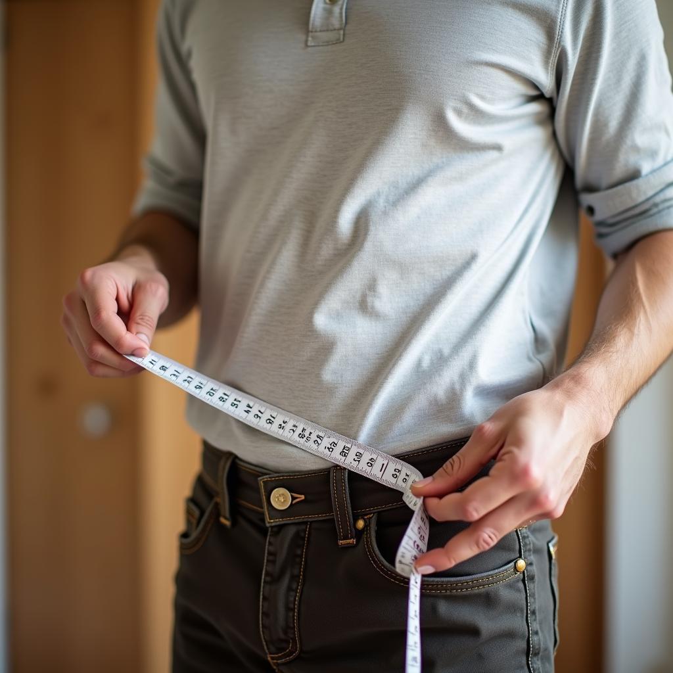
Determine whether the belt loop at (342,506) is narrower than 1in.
Yes

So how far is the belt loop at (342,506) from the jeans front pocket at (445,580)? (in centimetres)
That's roughly 9.5cm.

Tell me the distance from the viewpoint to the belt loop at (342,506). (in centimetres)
Its depth is about 76.4cm.

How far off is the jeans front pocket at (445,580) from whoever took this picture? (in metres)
Close to 0.734m.

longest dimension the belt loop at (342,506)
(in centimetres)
Estimated 6.3cm.

